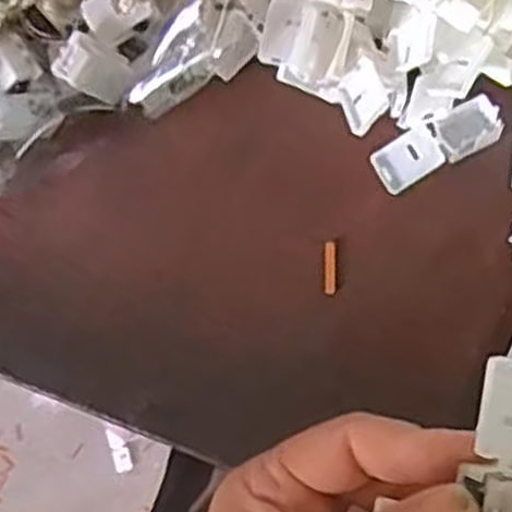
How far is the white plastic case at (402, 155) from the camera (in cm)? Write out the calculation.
Opposite edges: (378, 178), (437, 140)
True size ≈ 3.0 cm
Size in pixels = sqrt((437 - 378)^2 + (178 - 140)^2) = 70 px
Focal length ≈ 860 px
Depth = focal length * true size / size in pixels = 860 * 3.0 / 70 = 36.9 cm
